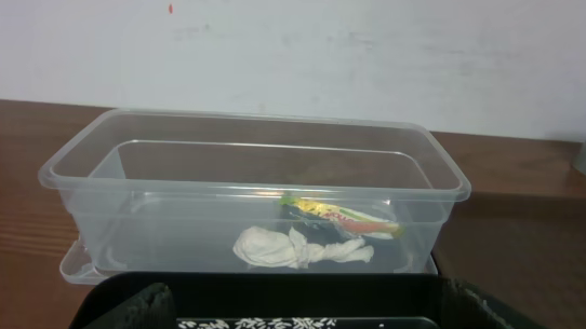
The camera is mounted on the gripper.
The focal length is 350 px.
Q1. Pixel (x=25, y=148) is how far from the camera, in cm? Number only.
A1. 48.6

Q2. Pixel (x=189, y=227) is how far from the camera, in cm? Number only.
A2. 27.6

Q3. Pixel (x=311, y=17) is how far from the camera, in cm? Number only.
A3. 53.4

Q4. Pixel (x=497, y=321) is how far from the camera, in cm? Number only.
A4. 6.6

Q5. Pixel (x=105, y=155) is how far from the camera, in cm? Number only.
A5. 33.2

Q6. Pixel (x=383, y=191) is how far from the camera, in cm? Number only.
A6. 25.1

